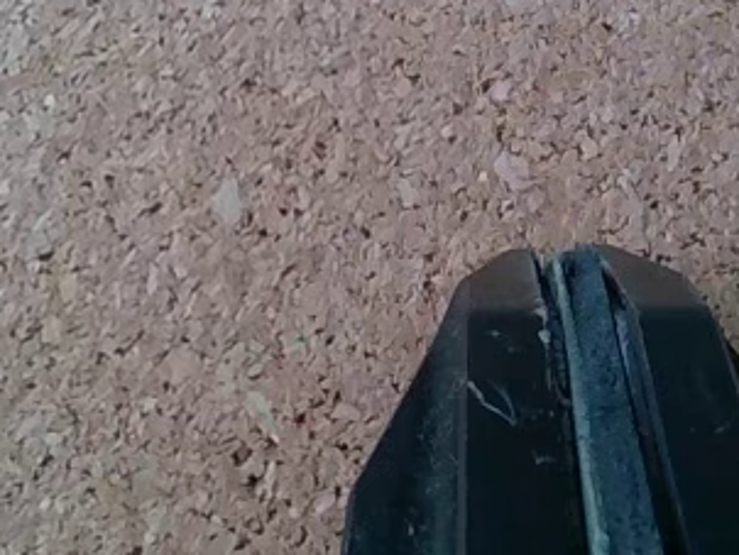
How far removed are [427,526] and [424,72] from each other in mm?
66

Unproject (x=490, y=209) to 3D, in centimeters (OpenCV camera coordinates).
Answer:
(1.4, -0.8, 11.0)

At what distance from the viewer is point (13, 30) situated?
0.402 ft

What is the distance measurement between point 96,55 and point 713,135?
0.075 m

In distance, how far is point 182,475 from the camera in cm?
10.3

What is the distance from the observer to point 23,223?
11.4cm

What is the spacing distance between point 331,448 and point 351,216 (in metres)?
0.026

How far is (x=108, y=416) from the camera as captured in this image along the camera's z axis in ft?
0.346

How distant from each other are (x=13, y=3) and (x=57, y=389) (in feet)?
0.166

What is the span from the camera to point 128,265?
0.111 metres

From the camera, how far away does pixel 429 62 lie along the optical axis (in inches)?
4.58

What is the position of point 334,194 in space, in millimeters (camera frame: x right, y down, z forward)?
(-4, -10, 112)

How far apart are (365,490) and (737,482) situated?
0.026m

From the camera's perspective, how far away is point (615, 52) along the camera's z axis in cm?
11.5

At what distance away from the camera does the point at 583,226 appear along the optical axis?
0.108m

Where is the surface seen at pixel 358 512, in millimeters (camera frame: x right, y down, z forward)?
(-1, 16, 68)

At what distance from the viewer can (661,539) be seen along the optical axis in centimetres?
6.0

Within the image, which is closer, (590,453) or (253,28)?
(590,453)

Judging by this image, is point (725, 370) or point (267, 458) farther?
point (267, 458)

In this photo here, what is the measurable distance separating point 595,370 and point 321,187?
49mm
